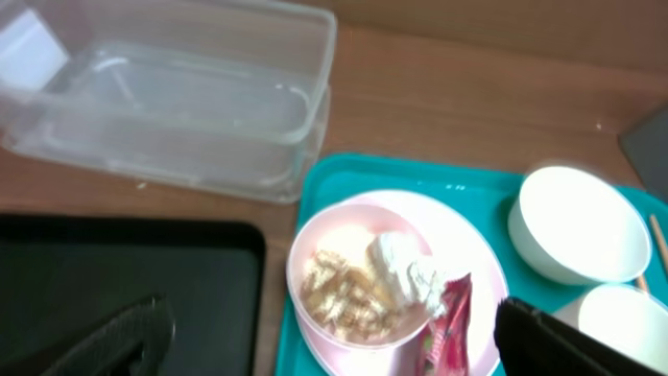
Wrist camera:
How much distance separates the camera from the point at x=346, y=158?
36.7 cm
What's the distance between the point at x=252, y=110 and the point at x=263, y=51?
7.0 cm
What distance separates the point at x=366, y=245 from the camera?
30.6 cm
